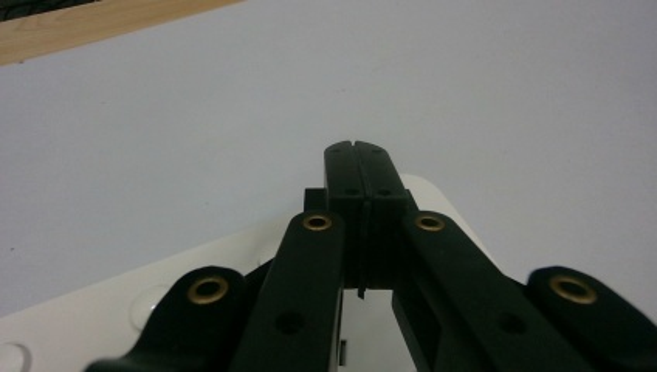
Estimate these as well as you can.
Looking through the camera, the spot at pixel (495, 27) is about 29.5 centimeters away.
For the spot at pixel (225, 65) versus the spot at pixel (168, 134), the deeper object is the spot at pixel (225, 65).
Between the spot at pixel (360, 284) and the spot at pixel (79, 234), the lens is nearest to the spot at pixel (360, 284).
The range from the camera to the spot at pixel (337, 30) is 27.0 centimeters.
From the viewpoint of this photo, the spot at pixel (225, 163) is 18.2 centimeters away.
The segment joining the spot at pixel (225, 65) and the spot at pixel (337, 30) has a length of 9.8 centimeters.
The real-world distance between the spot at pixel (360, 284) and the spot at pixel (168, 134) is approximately 15.5 centimeters.
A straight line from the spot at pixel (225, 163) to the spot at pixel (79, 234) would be 7.4 centimeters long.
